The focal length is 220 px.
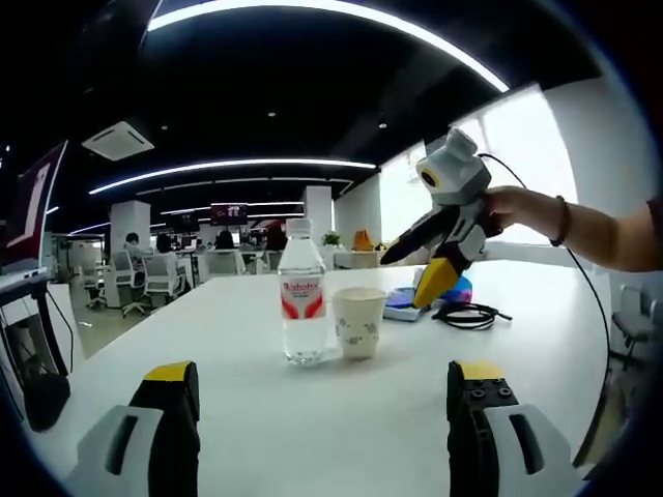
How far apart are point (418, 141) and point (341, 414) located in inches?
169.51

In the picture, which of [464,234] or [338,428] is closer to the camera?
[338,428]

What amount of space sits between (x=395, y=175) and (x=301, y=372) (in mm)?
4722

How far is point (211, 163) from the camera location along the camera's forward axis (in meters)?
3.68

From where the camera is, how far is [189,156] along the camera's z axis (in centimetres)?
328.1

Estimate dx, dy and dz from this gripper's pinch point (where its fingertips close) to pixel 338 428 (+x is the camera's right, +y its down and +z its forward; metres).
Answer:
(0.011, 0.087, 0.023)

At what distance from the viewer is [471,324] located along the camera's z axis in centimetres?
33.0

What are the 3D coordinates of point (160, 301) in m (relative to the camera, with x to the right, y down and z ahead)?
(-2.500, 0.564, 2.543)

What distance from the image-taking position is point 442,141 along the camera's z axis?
105.49 inches

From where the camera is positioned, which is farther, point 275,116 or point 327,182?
point 327,182

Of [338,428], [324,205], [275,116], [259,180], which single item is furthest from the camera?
[324,205]

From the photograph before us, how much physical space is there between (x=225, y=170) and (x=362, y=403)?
5297 mm

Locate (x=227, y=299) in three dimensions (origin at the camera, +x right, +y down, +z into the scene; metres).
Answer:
(-0.296, 0.106, 0.596)

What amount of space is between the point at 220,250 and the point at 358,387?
263.4 centimetres

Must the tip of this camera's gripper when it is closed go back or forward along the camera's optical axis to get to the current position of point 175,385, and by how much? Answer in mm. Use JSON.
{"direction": "back", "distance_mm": 59}

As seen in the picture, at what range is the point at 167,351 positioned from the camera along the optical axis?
25.4cm

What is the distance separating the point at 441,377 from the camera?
0.20 metres

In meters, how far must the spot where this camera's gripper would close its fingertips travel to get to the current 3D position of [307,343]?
0.14

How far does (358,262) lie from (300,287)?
10.933 ft

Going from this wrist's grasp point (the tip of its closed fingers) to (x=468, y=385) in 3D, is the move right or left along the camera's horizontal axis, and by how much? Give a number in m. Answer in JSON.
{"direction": "right", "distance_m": 0.066}

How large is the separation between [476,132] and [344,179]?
3.91 metres

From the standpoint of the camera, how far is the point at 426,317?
0.40 meters

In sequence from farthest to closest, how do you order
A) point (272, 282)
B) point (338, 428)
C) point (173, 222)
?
point (173, 222) > point (272, 282) > point (338, 428)

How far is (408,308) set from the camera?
1.418 feet

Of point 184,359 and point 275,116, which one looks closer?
point 184,359

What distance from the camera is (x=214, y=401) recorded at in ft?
0.56

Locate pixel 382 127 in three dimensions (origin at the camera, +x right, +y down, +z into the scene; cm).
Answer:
(87.2, -216.8, 294.6)
